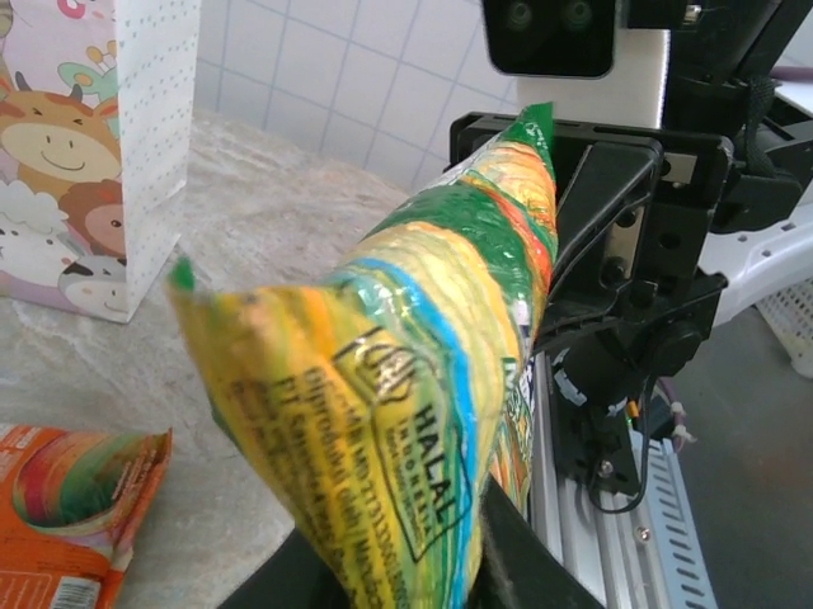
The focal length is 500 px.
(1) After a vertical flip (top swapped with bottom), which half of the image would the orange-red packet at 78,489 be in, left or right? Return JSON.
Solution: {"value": "left"}
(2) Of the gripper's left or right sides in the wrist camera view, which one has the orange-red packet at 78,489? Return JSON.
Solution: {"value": "left"}
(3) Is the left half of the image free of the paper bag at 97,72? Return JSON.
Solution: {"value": "no"}
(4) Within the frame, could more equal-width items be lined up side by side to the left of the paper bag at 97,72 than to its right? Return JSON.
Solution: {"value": "no"}
